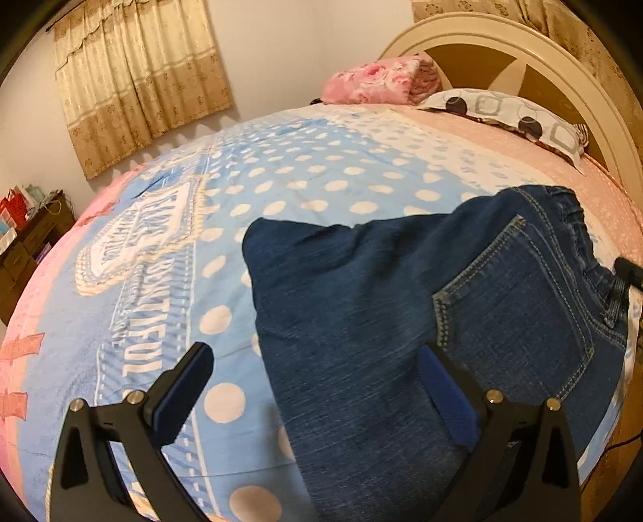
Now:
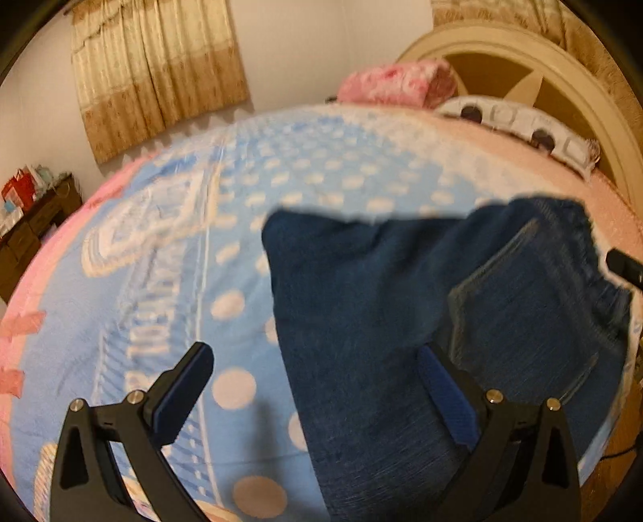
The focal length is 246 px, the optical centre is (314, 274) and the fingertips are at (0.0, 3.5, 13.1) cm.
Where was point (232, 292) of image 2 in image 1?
[219, 307]
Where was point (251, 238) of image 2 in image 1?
[236, 250]
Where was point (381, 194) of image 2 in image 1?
[365, 196]
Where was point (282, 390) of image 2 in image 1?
[269, 403]
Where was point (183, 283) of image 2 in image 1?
[173, 299]
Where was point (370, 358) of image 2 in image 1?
[352, 370]
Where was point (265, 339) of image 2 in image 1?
[251, 353]
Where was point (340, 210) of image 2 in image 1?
[322, 215]
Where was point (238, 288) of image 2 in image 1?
[224, 302]
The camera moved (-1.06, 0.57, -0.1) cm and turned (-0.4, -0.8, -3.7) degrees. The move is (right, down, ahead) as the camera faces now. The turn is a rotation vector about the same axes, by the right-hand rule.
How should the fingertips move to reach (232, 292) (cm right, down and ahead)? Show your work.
Match in image 1: (219, 307)
Lens distortion: too large to triangulate
Depth by eye ≈ 20.6 cm
Right of the camera ≈ -7.1 cm
Down from the camera ≈ 1.6 cm
Offset = (right, down, depth) − fingertips = (-7.1, 1.6, 20.6) − (0.0, 3.5, 13.1) = (-7.1, -1.9, 7.5) cm
Between the fingers? no
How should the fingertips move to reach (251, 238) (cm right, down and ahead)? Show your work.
Match in image 1: (236, 250)
Lens distortion: small
Corrected for the turn = (236, 250) rotated by (0.4, 0.8, 3.7) degrees = (241, 244)
Disparity in x = 241 − 251 = -10 px
Pixels from centre = 241 − 314 = -73 px
Depth = (focal length × move right − pixels from centre × move ahead) / disparity = (246 × (-1.06) − (-73) × (-0.1)) / (-10) = (-260.76 − 7.3) / (-10) = -268.06 / (-10) = 26.8 cm
Right of the camera ≈ -7.0 cm
Down from the camera ≈ -4.1 cm
Offset = (right, down, depth) − fingertips = (-7.0, -4.1, 26.8) − (0.0, 3.5, 13.1) = (-7.0, -7.6, 13.7) cm
Between the fingers? no
